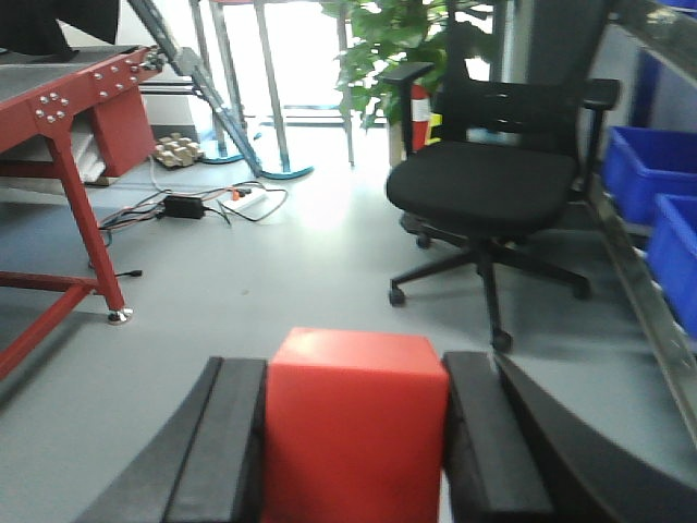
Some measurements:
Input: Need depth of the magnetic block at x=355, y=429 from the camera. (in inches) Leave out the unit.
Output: 3.6
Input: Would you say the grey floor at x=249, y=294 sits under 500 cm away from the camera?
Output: Yes.
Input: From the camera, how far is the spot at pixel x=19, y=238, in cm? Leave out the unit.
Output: 232.9
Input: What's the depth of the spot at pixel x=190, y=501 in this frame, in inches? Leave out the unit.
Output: 2.7
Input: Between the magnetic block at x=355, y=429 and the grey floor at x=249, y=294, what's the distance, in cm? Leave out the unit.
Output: 179.5
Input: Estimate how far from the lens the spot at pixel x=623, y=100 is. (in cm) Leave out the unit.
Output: 174.2
